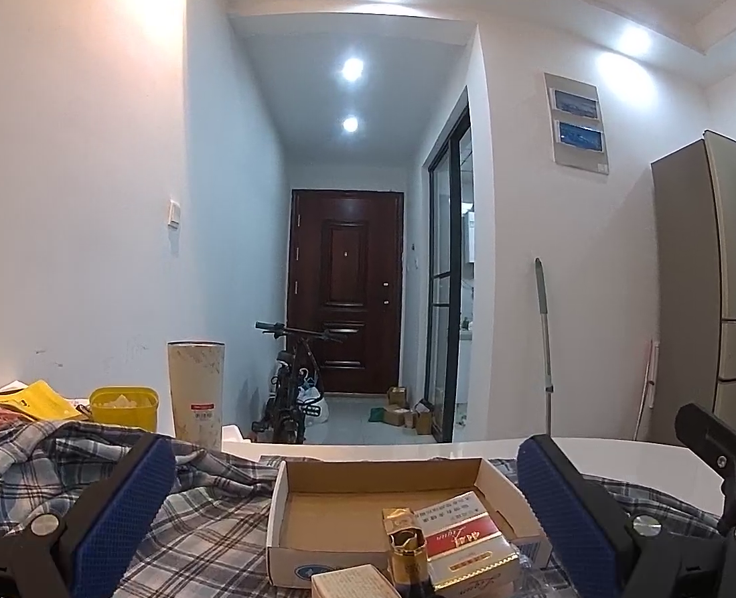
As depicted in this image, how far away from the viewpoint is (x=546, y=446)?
3.73 inches

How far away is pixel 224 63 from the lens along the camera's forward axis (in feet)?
5.682

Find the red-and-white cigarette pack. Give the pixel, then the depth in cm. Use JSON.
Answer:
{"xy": [465, 529], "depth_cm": 24.3}

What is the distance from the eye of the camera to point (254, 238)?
2.720 meters

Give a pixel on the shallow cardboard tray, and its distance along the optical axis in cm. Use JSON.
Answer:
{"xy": [381, 472], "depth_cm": 44.0}

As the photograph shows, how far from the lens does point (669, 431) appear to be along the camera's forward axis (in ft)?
4.930

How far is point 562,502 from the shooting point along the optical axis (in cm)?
8.0

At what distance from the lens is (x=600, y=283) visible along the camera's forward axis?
5.527 ft

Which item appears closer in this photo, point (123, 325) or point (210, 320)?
point (123, 325)

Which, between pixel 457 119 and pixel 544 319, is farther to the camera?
pixel 457 119

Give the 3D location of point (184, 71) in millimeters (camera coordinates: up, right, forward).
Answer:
(882, -685, 1287)

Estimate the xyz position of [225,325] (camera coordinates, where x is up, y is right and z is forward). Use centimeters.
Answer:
(-14.0, -76.3, 211.3)

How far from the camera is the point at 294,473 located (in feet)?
1.405

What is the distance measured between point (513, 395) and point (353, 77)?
2157mm

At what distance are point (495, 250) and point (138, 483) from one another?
1.711 meters

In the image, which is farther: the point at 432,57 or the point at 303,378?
the point at 303,378

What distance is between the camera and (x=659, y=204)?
1.673 metres

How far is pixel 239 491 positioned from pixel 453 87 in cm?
252.3

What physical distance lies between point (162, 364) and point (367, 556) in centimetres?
128.8
